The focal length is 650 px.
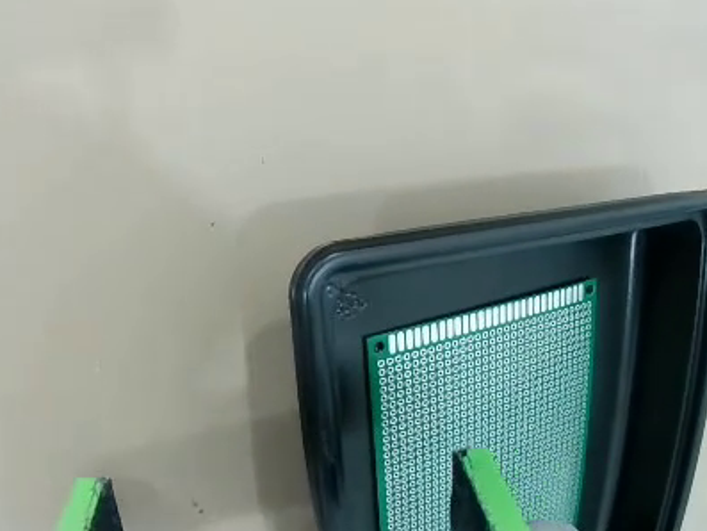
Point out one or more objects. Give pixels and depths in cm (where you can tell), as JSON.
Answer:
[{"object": "black tray", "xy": [686, 367], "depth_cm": 17.7}, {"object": "green board", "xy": [490, 441]}]

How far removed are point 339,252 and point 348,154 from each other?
0.037m

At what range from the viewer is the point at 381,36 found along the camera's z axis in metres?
0.140

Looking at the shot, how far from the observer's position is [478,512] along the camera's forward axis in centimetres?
11.7

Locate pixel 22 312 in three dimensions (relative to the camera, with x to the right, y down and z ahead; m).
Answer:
(-0.067, 0.009, 0.119)

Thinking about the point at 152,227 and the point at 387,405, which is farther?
the point at 387,405

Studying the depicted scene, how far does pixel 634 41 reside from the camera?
0.574 ft

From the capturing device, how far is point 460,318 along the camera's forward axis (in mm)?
164

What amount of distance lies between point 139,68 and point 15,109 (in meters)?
0.026

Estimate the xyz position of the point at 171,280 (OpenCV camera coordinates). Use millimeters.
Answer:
(-38, 3, 132)

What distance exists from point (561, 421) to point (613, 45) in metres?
0.114

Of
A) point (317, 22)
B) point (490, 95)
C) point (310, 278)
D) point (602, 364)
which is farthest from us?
point (602, 364)

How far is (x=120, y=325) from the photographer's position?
0.129 metres

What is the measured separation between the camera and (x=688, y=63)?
7.40 inches

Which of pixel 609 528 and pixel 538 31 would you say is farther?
pixel 609 528

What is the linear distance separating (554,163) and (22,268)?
5.34 inches

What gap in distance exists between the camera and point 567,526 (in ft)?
0.351

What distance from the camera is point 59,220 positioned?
119 millimetres
